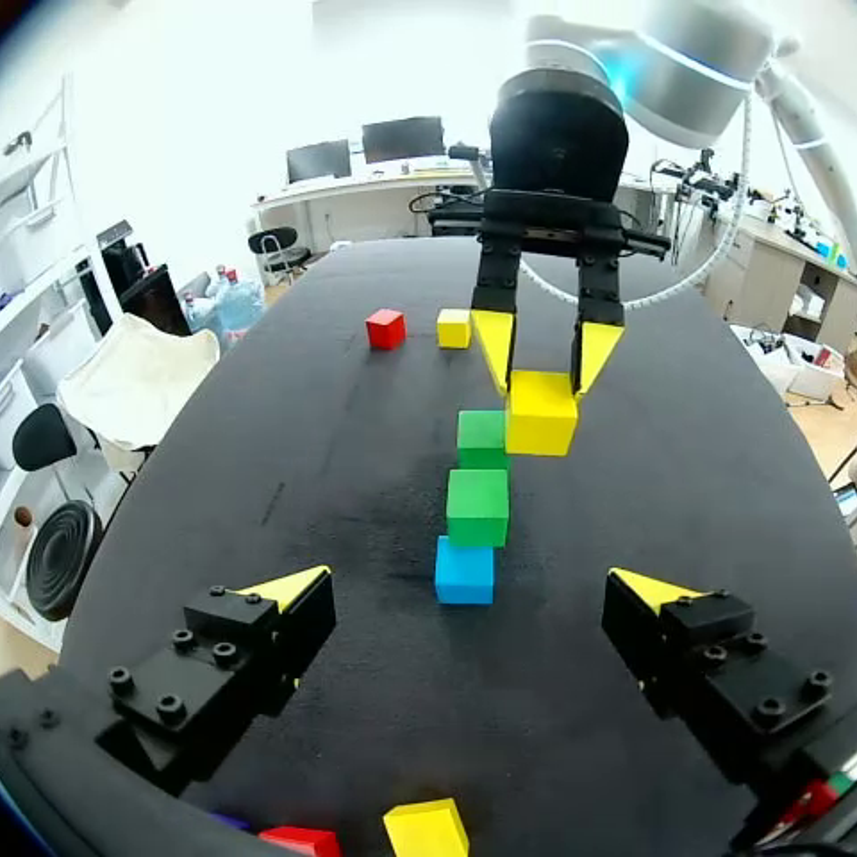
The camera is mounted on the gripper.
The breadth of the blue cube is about 3 cm.
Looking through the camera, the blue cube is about 19 cm away.
